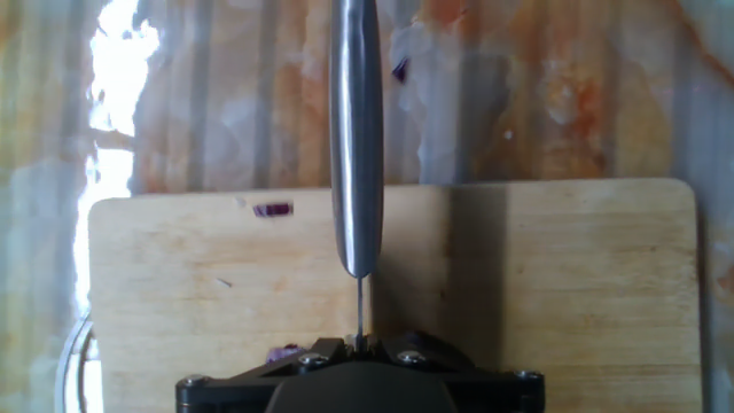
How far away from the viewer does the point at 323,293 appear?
28.4 cm

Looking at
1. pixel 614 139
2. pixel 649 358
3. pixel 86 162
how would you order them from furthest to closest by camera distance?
1. pixel 86 162
2. pixel 614 139
3. pixel 649 358

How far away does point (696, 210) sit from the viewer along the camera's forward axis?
0.952 feet

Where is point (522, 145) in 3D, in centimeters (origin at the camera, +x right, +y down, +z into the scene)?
(8.7, -3.3, 29.8)

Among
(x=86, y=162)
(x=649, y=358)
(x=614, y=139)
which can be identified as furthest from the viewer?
(x=86, y=162)

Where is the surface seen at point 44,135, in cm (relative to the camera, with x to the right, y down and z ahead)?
(-19.9, -4.0, 31.7)

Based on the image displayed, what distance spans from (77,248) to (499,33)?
0.921ft

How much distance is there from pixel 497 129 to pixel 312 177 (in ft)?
0.364

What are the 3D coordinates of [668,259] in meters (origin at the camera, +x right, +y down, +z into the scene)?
(0.155, 0.030, 0.272)

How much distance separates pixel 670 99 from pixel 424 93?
13.7 cm

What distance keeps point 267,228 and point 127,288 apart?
0.280 feet

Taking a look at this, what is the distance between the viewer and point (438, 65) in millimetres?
303

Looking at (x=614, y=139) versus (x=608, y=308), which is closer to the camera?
(x=608, y=308)

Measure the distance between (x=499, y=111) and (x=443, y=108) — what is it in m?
0.032

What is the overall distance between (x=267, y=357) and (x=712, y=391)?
24.6 centimetres

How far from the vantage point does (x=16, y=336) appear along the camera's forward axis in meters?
0.314

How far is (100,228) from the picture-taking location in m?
0.292

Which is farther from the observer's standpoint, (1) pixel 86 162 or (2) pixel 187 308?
(1) pixel 86 162

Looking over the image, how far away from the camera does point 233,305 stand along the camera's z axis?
11.27 inches

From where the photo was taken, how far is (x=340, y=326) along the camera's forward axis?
0.282 metres

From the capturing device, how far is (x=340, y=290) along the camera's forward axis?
283 millimetres

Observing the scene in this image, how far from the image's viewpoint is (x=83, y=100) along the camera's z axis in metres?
0.316
